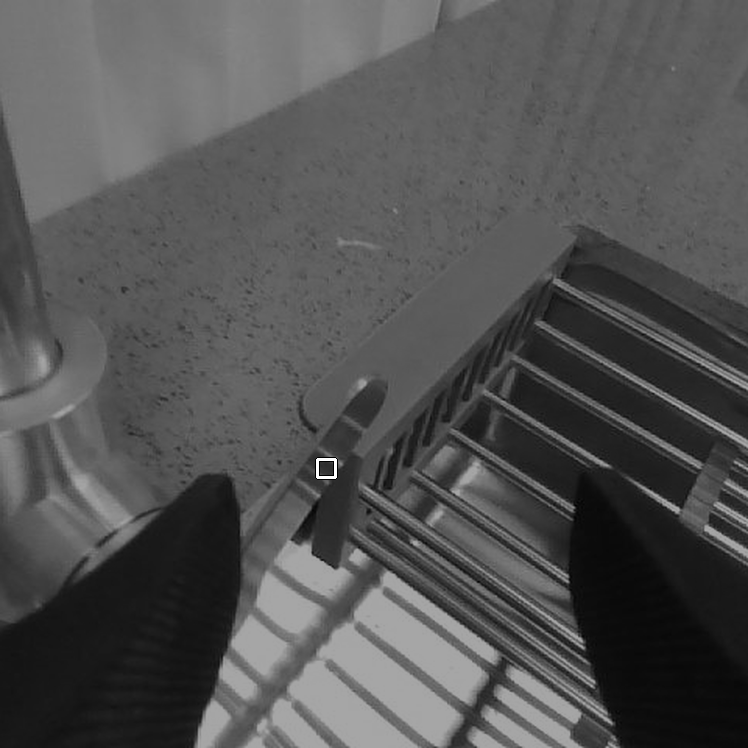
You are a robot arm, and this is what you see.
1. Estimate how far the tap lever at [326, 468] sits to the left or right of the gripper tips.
2 cm to the left
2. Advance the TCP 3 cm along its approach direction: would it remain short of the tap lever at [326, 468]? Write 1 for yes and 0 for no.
1
